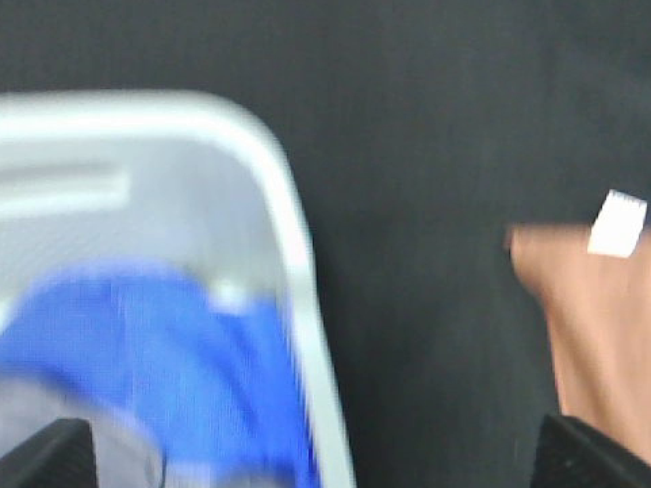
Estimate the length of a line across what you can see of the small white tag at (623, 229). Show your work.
Physical span ≈ 3.0 cm
Edges: (596, 219), (639, 235)
Span in the image = √((639 - 596)² + (235 - 219)²) = 46 px
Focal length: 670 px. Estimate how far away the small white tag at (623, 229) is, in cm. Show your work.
Depth = focal length × physical span / span in the image = 670 × 3.0 / 46 = 43.7 cm
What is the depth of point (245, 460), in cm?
34.3
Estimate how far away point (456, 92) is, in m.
0.485
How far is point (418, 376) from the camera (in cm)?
43.1
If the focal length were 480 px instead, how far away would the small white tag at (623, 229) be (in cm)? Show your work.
Depth = focal length × physical span / span in the image = 480 × 3.0 / 46 = 31.3 cm
